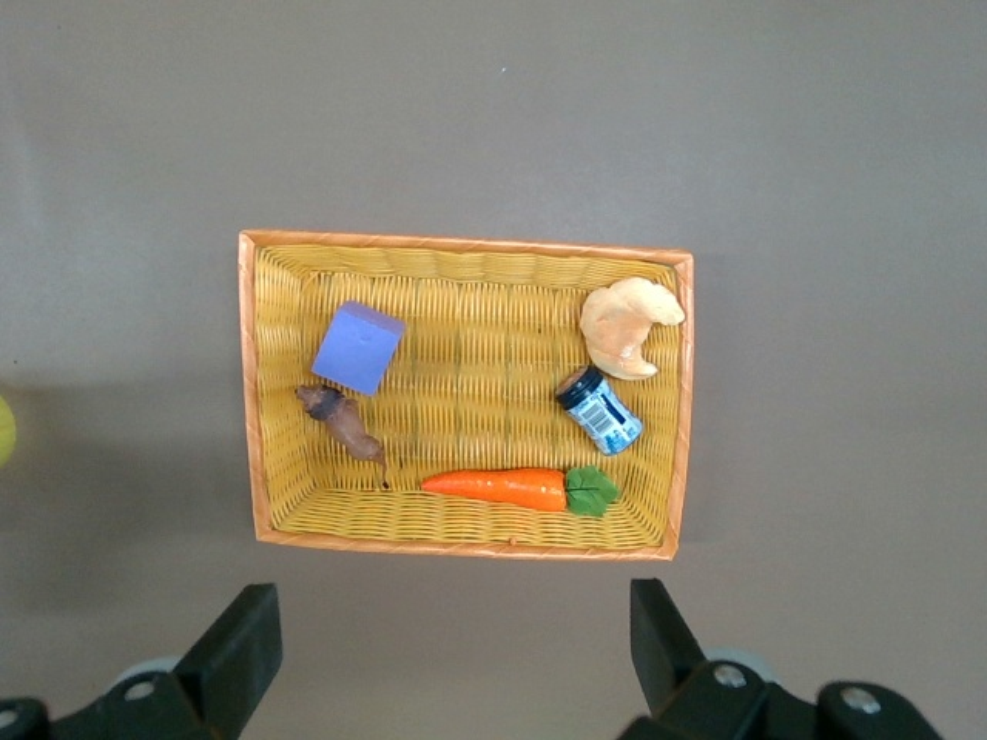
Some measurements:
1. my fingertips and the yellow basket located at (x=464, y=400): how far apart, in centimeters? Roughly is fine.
43
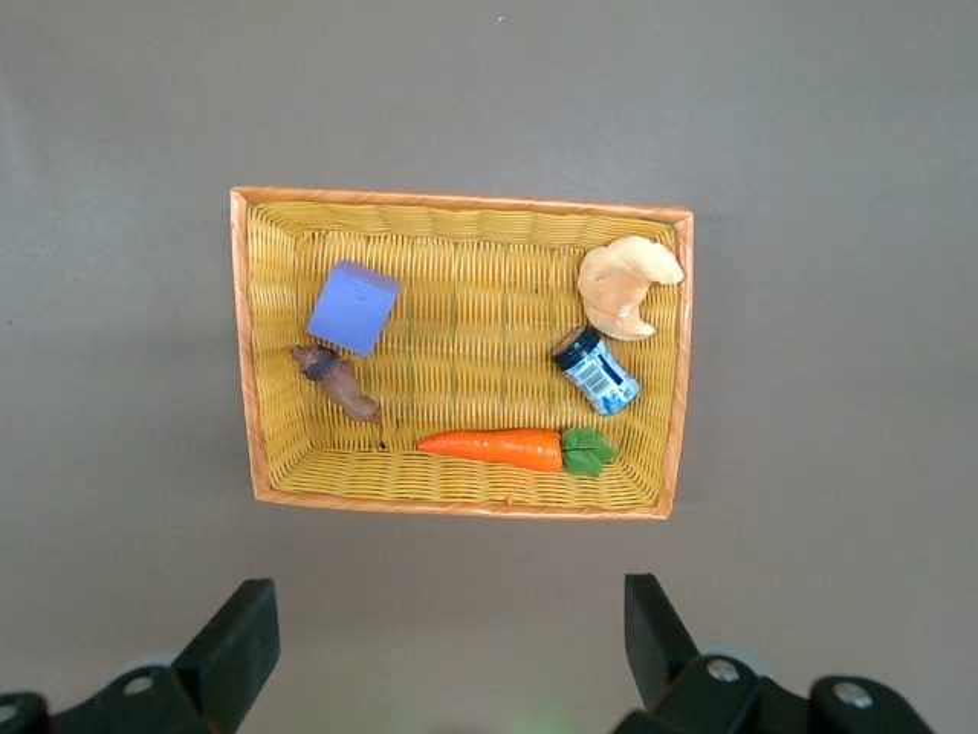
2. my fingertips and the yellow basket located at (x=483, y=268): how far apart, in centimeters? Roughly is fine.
43
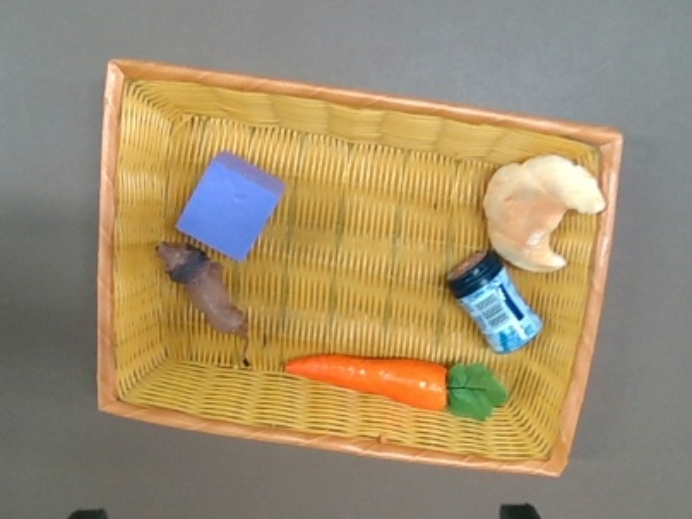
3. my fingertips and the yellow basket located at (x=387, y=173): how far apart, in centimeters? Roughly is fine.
43
